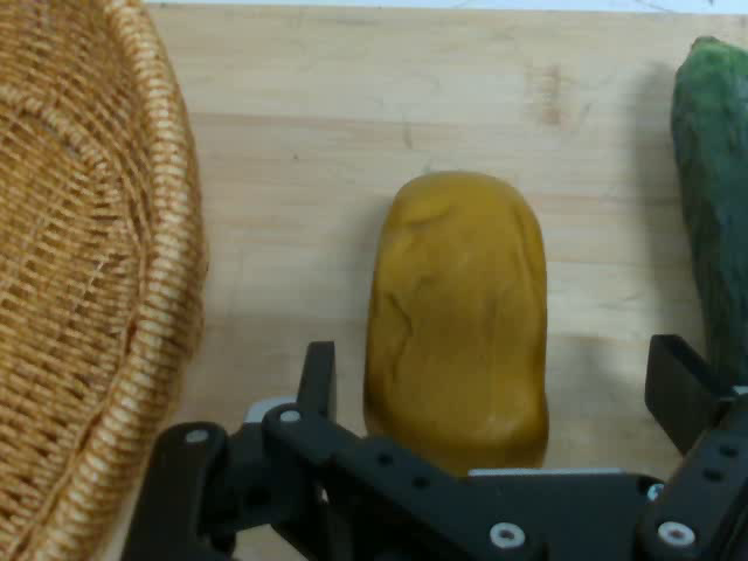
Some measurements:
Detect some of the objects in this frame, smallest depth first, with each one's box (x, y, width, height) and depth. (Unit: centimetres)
- green cucumber: [671, 37, 77, 348], 20.4 cm
- brown wicker basket: [0, 0, 206, 560], 23.6 cm

